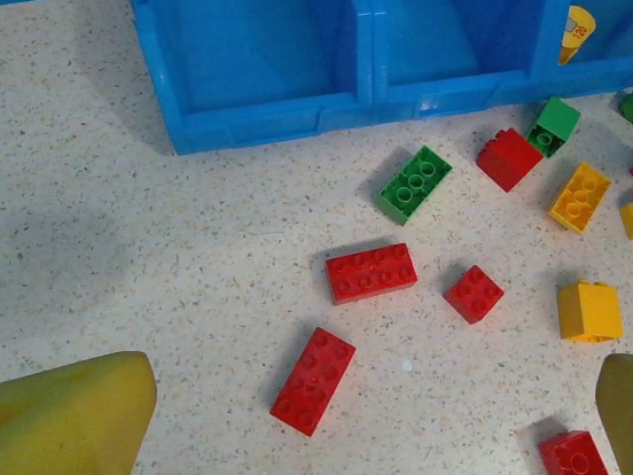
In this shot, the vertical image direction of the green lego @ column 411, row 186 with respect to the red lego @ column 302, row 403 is up.
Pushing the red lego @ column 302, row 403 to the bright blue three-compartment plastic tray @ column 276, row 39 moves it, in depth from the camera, farther
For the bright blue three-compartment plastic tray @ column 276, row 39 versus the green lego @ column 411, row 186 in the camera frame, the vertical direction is up.
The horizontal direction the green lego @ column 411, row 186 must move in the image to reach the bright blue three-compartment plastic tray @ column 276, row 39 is left.
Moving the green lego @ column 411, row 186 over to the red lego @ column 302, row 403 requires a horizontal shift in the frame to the left.
